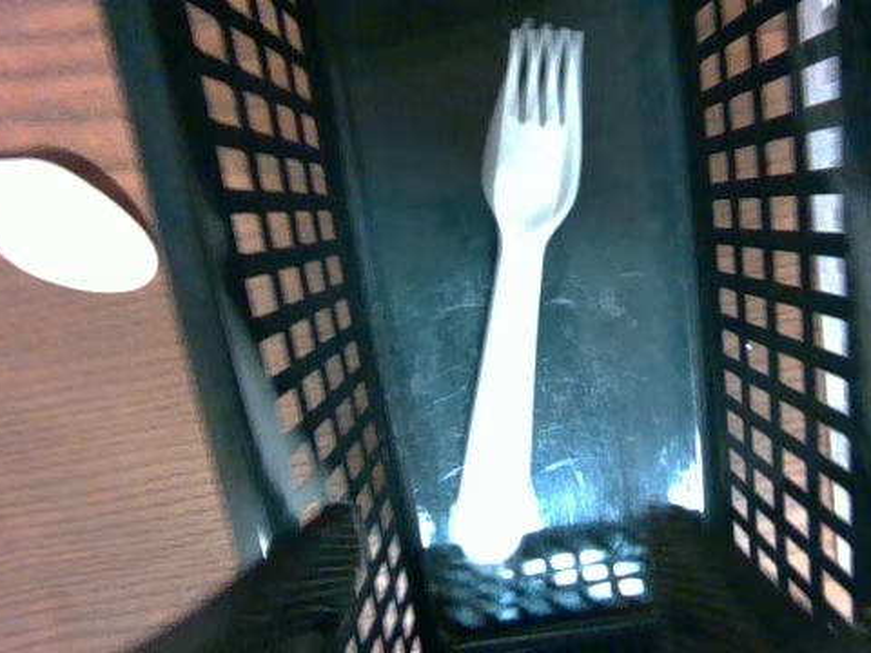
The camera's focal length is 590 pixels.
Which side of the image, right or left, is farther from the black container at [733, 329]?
left
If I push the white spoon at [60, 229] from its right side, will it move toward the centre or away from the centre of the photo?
away from the centre
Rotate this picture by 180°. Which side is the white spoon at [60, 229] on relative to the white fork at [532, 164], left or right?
right
